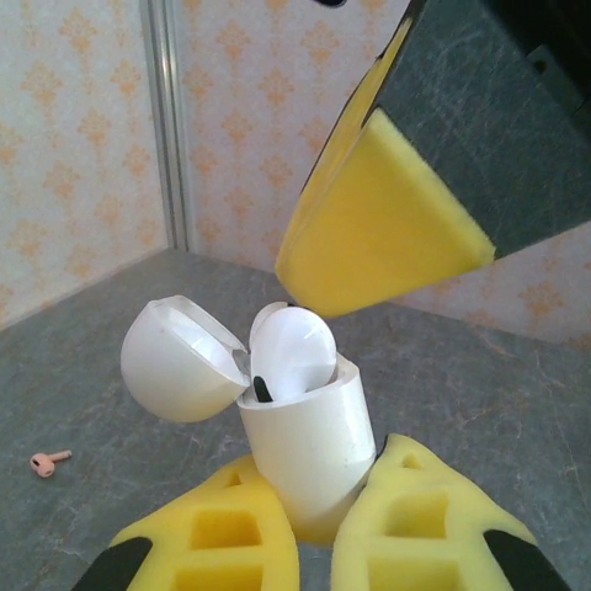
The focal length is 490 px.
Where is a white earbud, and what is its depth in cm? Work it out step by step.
Location: (292, 349)
Endpoints: (251, 352), (336, 352)
Size in the image = 336 − 251 = 85 px
Physical size ≈ 1.4 cm
Depth = focal length × physical size / size in the image = 490 × 1.4 / 85 = 8.1 cm
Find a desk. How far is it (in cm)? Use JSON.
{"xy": [24, 406], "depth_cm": 49.8}
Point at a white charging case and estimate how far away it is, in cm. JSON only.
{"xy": [307, 431], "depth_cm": 7.2}
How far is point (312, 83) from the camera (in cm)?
69.1
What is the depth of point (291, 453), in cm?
7.2
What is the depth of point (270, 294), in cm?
73.4
